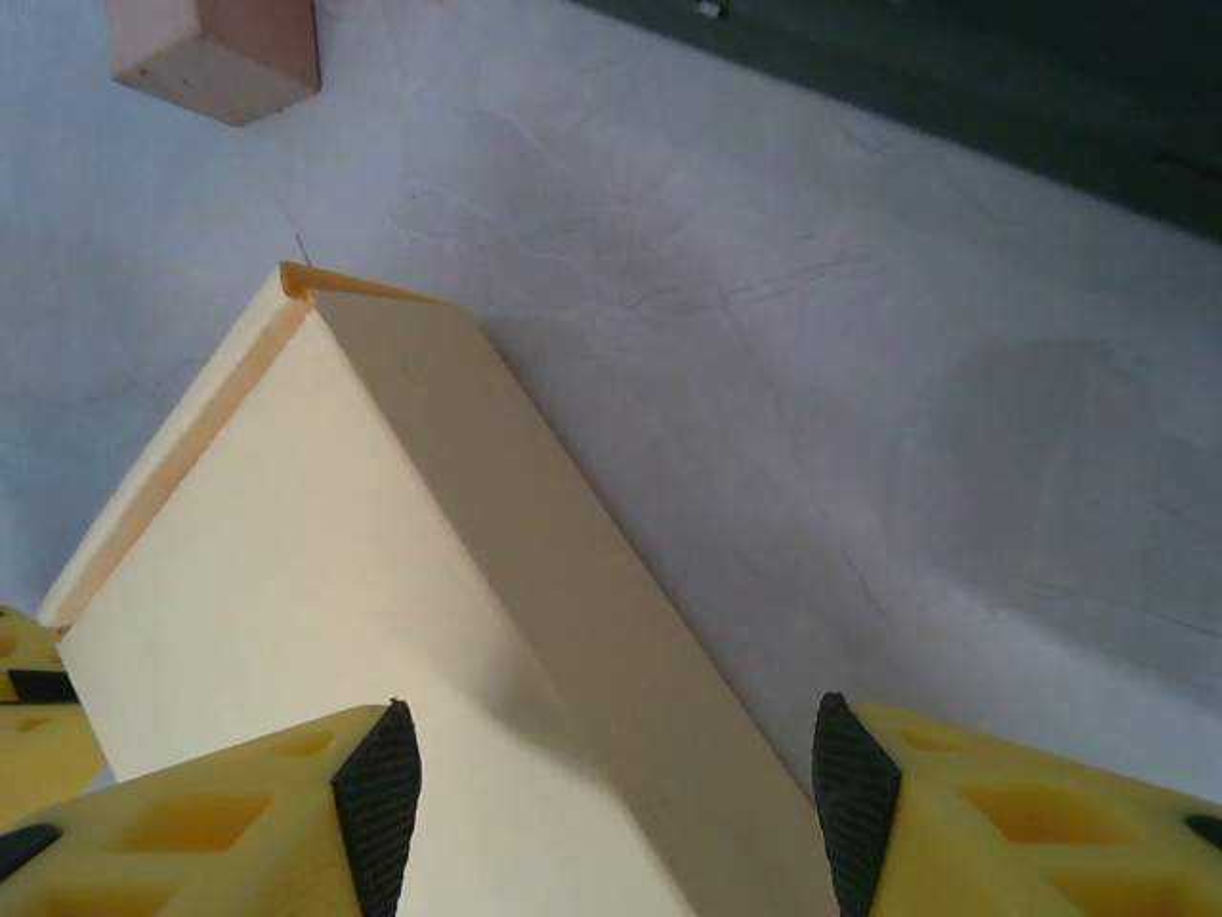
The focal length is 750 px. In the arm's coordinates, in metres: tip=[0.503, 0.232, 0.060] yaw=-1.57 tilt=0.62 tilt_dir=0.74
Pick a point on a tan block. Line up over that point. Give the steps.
Tan block: at (231, 62)
Where the gripper would land: (644, 718)
Offset right in the picture: about -0.094 m
Offset up in the picture: about 0.116 m
Picture right, in the arm's axes = (cos(yaw), sin(yaw)) = (cos(-1.57), sin(-1.57)) = (0.001, -1.000)
Picture up, in the arm's axes = (-sin(yaw), cos(yaw)) = (1.000, 0.001)
Move = offset right * picture right + offset up * picture up = -0.094 * (0.001, -1.000) + 0.116 * (1.000, 0.001) = (0.116, 0.094) m
New position = tip + move = (0.503, 0.232) + (0.116, 0.094) = (0.619, 0.326) m
Distance to move = sqrt(0.116^2 + 0.094^2) = 0.149 m
Already lined up (within 0.02 m)? 0.149 >= 0.02, so no
